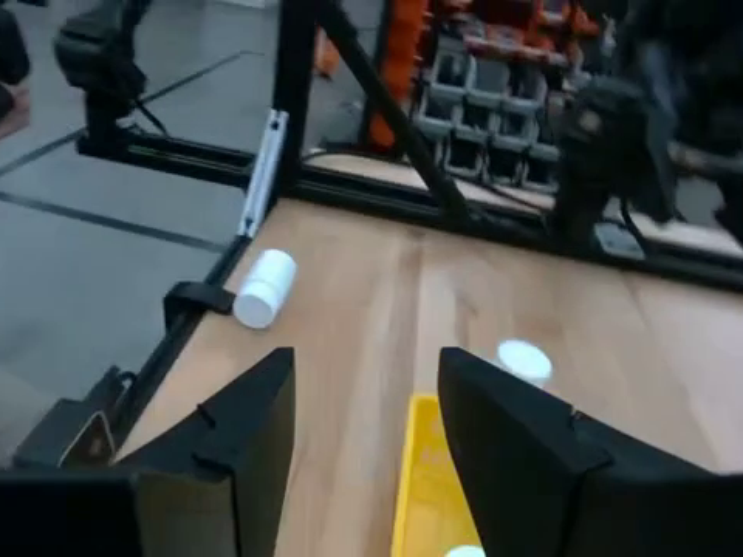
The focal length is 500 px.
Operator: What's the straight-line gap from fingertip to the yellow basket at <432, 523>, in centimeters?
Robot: 24.2 cm
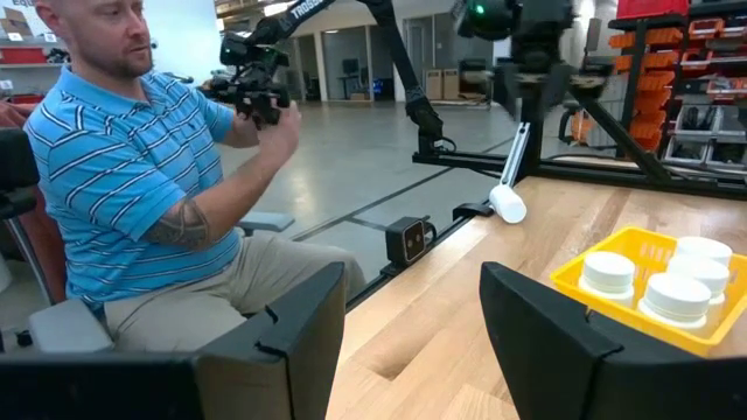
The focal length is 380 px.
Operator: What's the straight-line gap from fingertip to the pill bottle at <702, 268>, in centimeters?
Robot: 30.2 cm
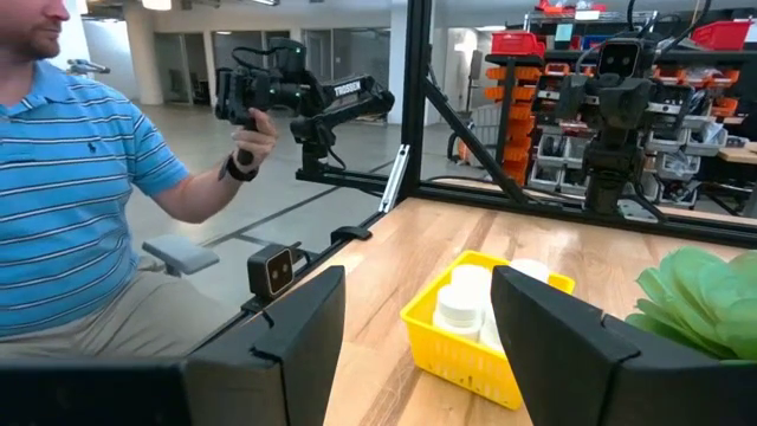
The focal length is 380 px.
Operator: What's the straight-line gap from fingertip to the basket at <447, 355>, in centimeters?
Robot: 21.9 cm
